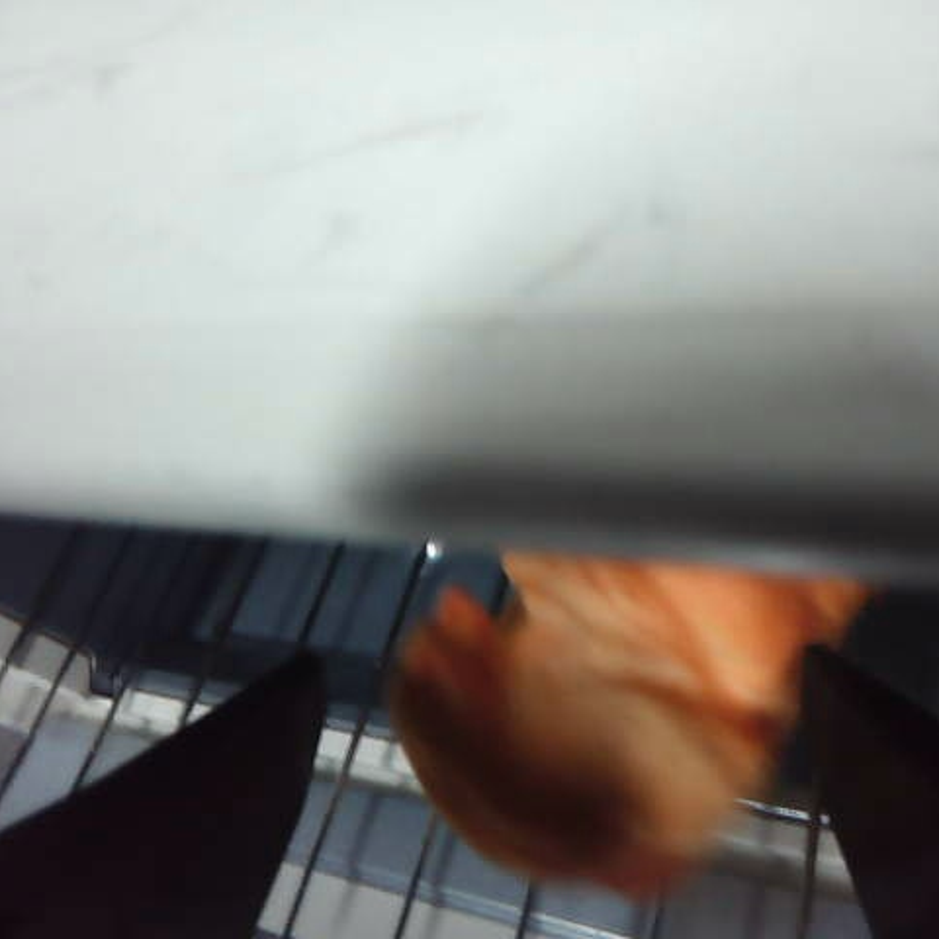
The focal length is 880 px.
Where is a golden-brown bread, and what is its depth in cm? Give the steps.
Location: (587, 728)
Opposite edges: (390, 703), (780, 741)
Size in pixels = √((780 - 390)² + (741 - 703)²) = 392 px
Real size ≈ 6.2 cm
Distance = focal length · real size / size in pixels = 880 · 6.2 / 392 = 13.9 cm
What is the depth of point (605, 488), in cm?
4.5
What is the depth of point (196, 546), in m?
0.295
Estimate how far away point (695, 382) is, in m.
0.045
